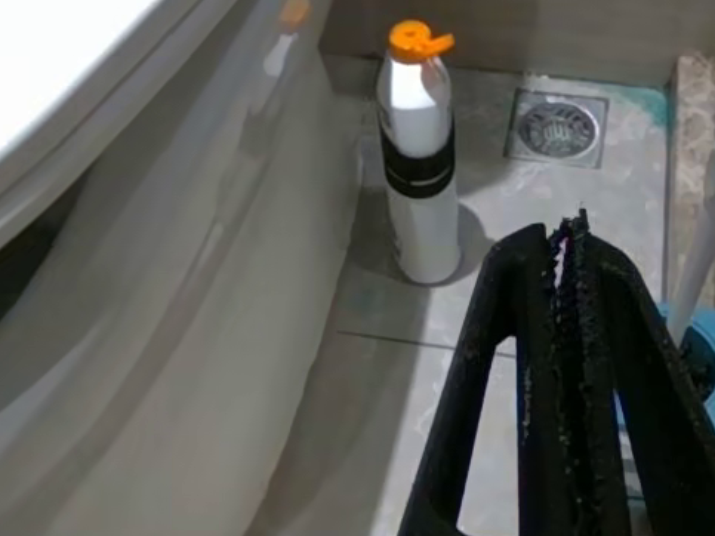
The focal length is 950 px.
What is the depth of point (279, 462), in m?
0.786
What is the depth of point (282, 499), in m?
0.767
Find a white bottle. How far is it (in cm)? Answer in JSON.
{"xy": [413, 80], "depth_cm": 68.4}
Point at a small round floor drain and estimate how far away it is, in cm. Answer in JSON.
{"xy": [557, 129], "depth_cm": 96.7}
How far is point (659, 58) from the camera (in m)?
0.964
